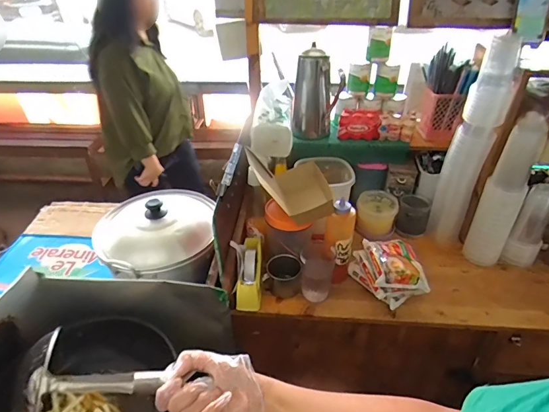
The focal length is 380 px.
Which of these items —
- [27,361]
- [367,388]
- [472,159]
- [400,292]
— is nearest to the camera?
[27,361]

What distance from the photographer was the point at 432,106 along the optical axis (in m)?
1.16

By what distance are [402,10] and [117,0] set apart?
3.577 ft

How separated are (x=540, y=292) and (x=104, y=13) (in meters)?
1.70

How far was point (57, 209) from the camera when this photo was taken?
4.393ft

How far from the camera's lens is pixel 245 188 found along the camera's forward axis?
1.02 metres

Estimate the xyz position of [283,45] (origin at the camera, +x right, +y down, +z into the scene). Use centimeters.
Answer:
(2.8, -48.7, 116.3)

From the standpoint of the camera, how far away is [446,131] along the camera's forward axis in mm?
1166

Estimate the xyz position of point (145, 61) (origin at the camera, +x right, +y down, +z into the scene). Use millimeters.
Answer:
(-541, -601, 1604)

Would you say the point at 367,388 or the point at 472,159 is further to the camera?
the point at 367,388

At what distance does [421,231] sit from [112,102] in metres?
1.27

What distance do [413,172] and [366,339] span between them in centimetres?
51.6

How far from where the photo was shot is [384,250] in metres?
0.96

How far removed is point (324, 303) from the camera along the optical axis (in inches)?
37.06

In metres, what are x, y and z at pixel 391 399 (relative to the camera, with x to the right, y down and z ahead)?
(0.132, 0.219, 0.435)

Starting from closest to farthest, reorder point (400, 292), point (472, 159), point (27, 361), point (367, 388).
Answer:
point (27, 361) < point (400, 292) < point (472, 159) < point (367, 388)

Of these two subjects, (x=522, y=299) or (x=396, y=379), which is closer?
(x=522, y=299)

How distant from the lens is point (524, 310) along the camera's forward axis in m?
0.91

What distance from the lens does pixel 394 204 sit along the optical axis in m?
1.16

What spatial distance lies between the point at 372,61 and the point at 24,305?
1.09m

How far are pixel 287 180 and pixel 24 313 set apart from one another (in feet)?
2.21

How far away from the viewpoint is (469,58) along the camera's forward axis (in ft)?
3.62

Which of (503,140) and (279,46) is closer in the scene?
(503,140)
